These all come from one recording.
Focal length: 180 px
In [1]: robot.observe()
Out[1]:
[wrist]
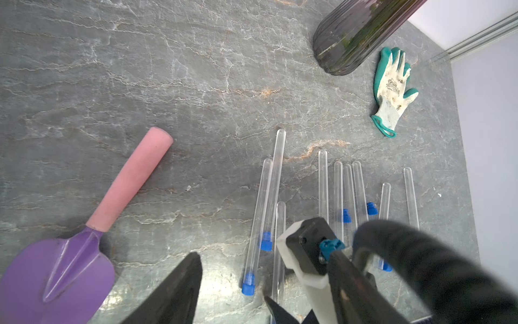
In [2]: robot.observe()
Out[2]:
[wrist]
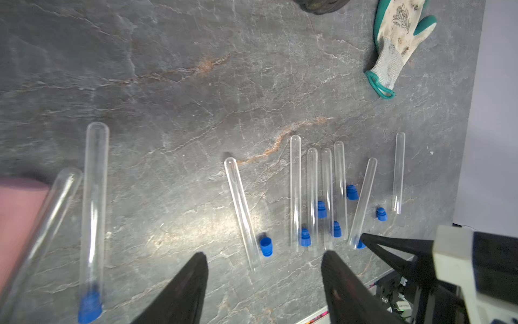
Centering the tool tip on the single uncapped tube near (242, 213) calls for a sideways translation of 22 millimetres left.
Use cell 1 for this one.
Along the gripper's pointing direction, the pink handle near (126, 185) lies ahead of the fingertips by 80 millimetres.
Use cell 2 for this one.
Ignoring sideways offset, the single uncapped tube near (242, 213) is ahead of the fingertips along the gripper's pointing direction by 100 millimetres.
